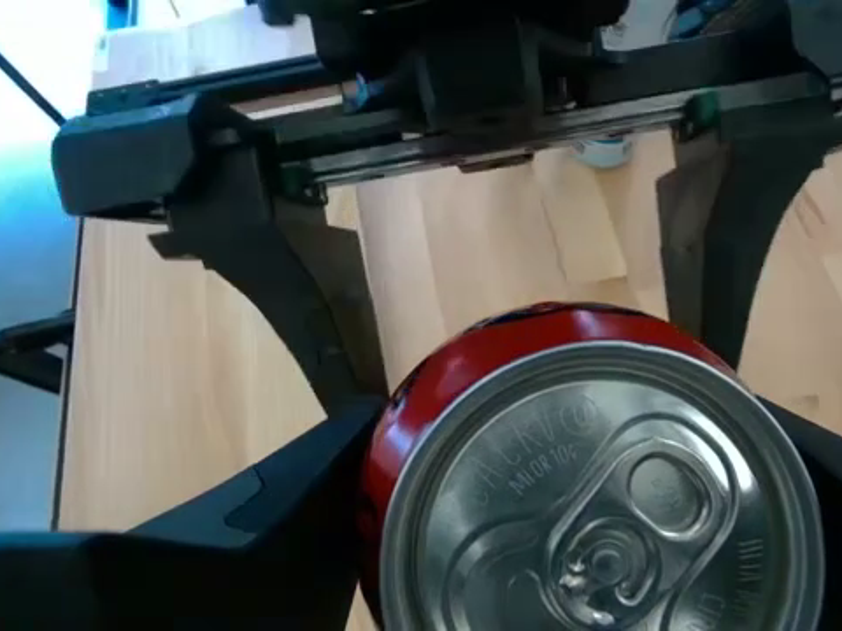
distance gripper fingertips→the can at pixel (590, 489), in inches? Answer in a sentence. Measured at the fingertips, my distance to the can at pixel (590, 489) is 1.6 in.
